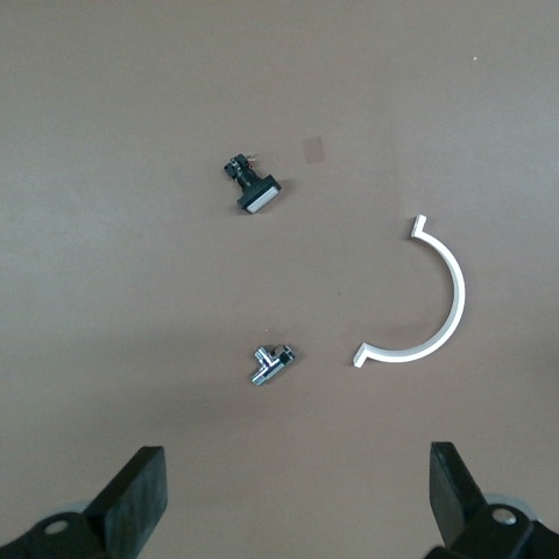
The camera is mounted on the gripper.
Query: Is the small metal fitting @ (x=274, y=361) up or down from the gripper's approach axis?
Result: down
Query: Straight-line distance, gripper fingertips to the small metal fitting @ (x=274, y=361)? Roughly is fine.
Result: 0.38 m
